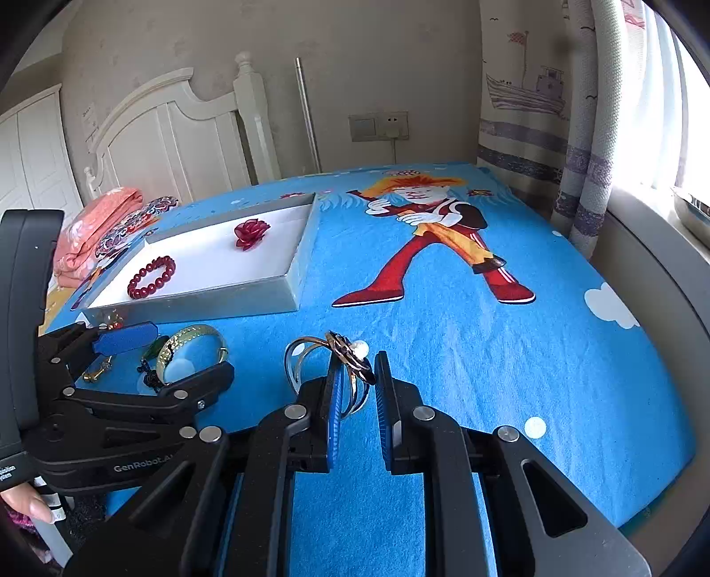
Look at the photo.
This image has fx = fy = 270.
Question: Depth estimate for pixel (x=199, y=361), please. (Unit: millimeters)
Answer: In this image, the depth of pixel (x=199, y=361) is roughly 172 mm.

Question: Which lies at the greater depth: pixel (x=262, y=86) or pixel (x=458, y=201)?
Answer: From the camera's viewpoint, the farther of pixel (x=262, y=86) and pixel (x=458, y=201) is pixel (x=262, y=86).

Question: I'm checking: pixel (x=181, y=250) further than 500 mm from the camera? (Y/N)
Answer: N

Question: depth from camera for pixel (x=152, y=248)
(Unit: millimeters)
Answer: The distance between the camera and pixel (x=152, y=248) comes out to 334 mm.

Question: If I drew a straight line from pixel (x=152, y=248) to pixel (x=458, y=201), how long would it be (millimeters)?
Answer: The distance from pixel (x=152, y=248) to pixel (x=458, y=201) is 452 mm.

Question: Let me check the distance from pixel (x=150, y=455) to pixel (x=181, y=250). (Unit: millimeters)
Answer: The distance of pixel (x=150, y=455) from pixel (x=181, y=250) is about 329 mm.

